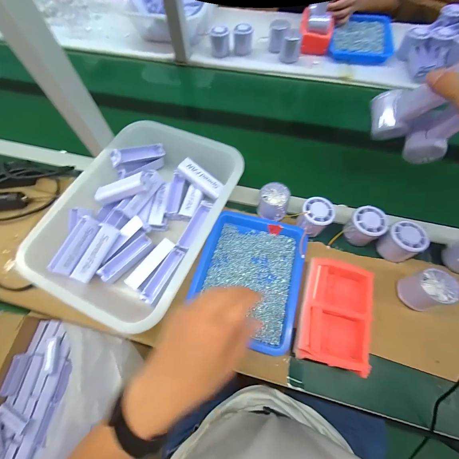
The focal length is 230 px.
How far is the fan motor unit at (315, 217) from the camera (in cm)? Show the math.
Opposite edges: (302, 228), (330, 201)
True size ≈ 7.3 cm
Size in pixels = √((330 − 302)² + (228 − 201)²) = 39 px
Distance from the camera = focal length × true size ÷ size in pixels = 230 × 7.3 ÷ 39 = 43.1 cm
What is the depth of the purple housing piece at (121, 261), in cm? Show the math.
Opposite edges: (101, 280), (150, 238)
True size ≈ 11.6 cm
Size in pixels = √((150 − 101)² + (280 − 238)²) = 65 px
Distance from the camera = focal length × true size ÷ size in pixels = 230 × 11.6 ÷ 65 = 41.0 cm
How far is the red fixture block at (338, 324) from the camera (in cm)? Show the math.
Opposite edges: (333, 259), (334, 367)
True size ≈ 17.0 cm
Size in pixels = √((334 − 333)² + (367 − 259)²) = 108 px
Distance from the camera = focal length × true size ÷ size in pixels = 230 × 17.0 ÷ 108 = 36.2 cm
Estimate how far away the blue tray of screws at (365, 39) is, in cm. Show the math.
Opposite edges: (328, 48), (394, 48)
True size ≈ 19.2 cm
Size in pixels = 394 − 328 = 66 px
Distance from the camera = focal length × true size ÷ size in pixels = 230 × 19.2 ÷ 66 = 66.9 cm
